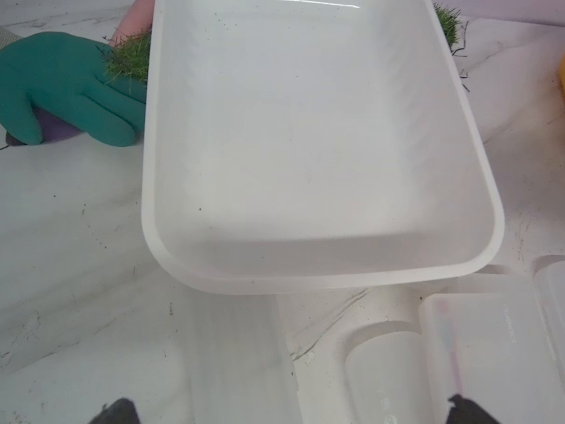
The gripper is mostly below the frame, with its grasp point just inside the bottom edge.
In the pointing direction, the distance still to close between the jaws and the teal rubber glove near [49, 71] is 10.7 in.
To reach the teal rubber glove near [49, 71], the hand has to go left.
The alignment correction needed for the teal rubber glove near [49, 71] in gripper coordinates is 9.4 in left and 3.4 in up.
